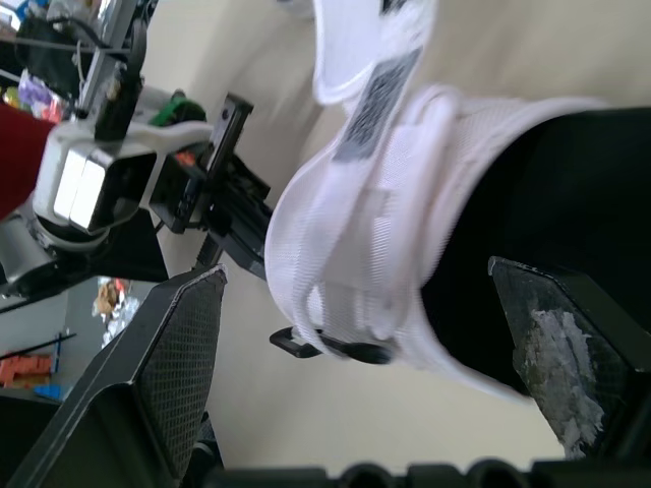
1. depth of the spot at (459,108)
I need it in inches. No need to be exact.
5
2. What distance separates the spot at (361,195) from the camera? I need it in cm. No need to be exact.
12
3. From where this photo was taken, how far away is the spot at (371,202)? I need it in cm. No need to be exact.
12
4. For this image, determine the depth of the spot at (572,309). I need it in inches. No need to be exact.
3
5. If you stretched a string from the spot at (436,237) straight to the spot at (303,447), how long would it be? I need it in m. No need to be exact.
0.16
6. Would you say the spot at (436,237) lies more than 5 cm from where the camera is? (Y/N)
Y.
